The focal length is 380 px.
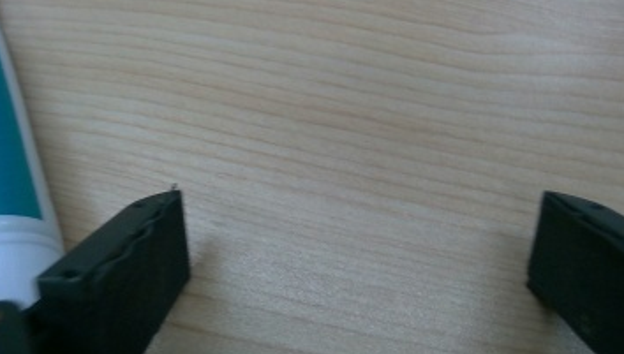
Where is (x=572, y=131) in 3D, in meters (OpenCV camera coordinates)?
(0.082, -0.014, 0.118)

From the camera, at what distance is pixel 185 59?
5.34 inches

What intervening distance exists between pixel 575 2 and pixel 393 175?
0.11m

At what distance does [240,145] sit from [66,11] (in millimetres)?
96

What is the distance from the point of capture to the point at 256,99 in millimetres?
126

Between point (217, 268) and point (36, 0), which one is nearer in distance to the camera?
point (217, 268)

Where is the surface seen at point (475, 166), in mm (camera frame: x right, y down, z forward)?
(49, -3, 113)

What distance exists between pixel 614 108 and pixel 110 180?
160 mm

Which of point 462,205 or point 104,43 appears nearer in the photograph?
point 462,205

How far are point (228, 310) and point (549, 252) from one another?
76 mm

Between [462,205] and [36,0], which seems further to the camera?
[36,0]

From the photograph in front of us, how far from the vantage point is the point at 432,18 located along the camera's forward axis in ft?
0.47

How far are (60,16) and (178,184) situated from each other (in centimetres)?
9.1

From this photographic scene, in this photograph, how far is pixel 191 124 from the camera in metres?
0.12

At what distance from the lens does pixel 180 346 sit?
0.310 ft

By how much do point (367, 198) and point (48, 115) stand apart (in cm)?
10.6

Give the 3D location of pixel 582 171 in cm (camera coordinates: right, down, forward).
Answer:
(8.1, -0.2, 11.1)

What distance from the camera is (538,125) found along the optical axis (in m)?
0.12

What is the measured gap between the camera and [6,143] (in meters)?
0.10

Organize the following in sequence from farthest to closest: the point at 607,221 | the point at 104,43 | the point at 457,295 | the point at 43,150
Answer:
1. the point at 104,43
2. the point at 43,150
3. the point at 457,295
4. the point at 607,221

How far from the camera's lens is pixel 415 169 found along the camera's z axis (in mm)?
113

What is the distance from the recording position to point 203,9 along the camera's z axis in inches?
5.82

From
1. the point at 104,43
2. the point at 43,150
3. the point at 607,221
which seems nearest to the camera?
the point at 607,221
